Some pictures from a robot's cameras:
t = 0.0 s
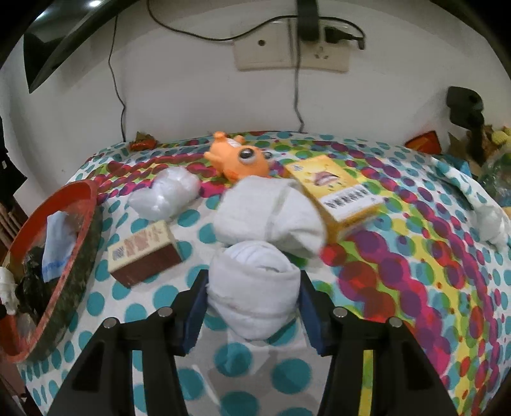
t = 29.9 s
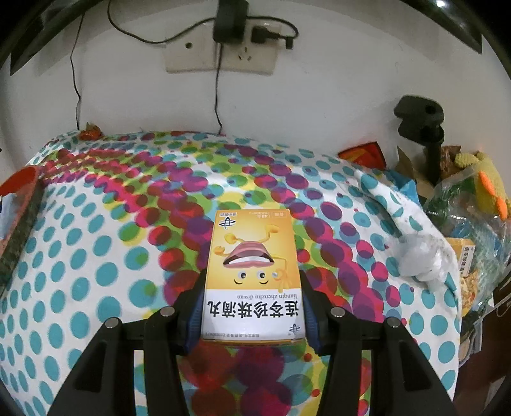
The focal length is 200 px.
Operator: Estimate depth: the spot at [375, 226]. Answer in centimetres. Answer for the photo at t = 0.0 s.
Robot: 15.9 centimetres
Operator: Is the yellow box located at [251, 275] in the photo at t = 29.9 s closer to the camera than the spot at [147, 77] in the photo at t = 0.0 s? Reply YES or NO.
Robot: YES
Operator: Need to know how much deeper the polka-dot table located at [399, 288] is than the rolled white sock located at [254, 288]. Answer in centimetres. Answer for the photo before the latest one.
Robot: 2.4 centimetres
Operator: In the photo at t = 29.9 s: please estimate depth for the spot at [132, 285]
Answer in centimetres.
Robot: 13.2 centimetres
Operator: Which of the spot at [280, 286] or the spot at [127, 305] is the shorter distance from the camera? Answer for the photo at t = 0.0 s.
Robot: The spot at [280, 286]
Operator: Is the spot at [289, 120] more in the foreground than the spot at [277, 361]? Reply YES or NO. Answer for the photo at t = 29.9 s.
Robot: NO
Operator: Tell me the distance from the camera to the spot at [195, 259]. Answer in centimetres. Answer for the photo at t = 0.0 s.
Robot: 15.9 centimetres
